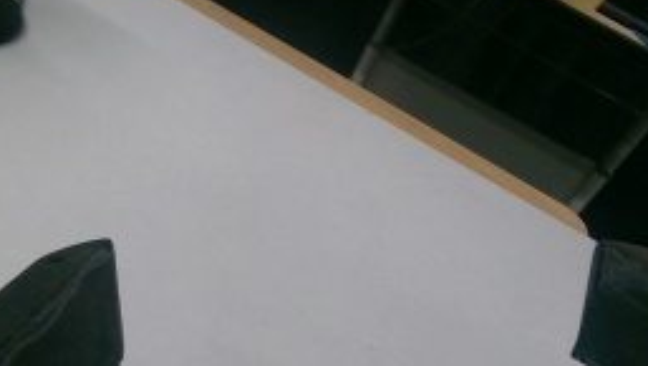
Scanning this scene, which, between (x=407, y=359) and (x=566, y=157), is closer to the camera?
(x=407, y=359)

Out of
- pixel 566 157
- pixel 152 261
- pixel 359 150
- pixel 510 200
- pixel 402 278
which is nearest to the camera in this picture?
pixel 152 261

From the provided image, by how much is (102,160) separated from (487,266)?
8.18 inches

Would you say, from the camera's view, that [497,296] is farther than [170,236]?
Yes

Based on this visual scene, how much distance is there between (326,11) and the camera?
1868 mm

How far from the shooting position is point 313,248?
24.8 cm

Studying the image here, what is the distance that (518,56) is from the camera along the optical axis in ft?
5.549

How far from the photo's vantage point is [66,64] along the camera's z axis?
28.6 cm

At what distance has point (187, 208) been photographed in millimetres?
233

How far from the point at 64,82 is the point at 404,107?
1566mm

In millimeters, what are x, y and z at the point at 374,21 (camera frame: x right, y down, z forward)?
(148, -477, 1686)

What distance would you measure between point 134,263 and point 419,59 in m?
1.678

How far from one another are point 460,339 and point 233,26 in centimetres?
35.8

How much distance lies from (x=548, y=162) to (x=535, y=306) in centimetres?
152.1

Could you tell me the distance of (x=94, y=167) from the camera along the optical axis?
0.750ft

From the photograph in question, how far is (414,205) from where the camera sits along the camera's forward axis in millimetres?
327

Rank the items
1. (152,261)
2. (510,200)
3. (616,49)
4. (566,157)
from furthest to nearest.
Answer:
(566,157) → (616,49) → (510,200) → (152,261)

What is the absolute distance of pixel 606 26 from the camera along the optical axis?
106.4cm

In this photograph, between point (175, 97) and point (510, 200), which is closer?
point (175, 97)

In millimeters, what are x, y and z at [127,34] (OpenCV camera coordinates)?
(-123, -93, 346)

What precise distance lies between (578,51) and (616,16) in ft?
1.051

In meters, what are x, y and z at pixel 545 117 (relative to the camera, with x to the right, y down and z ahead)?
(0.674, -0.195, 1.716)

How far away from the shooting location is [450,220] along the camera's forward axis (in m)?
0.331
